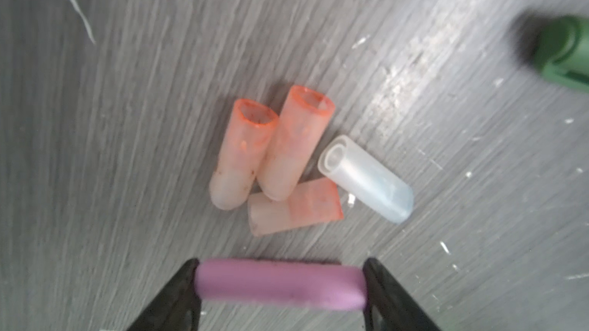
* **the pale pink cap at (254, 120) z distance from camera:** 8.5 centimeters
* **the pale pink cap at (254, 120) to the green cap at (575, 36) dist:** 9.1 centimeters
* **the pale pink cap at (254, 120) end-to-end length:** 3.8 centimeters
